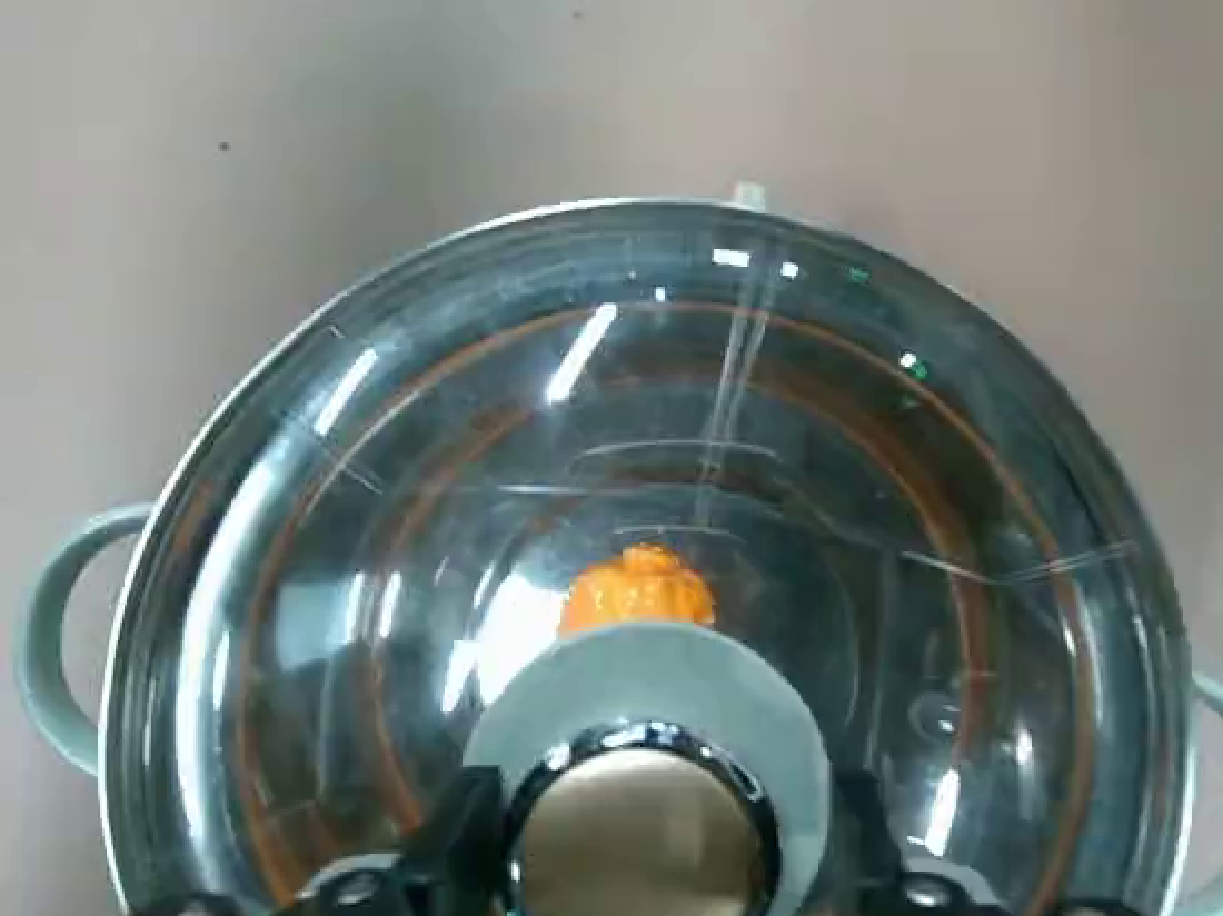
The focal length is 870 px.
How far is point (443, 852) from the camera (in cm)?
11.8
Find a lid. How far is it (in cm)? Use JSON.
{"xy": [728, 387], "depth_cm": 21.7}
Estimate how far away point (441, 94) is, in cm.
32.4
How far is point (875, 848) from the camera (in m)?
0.118
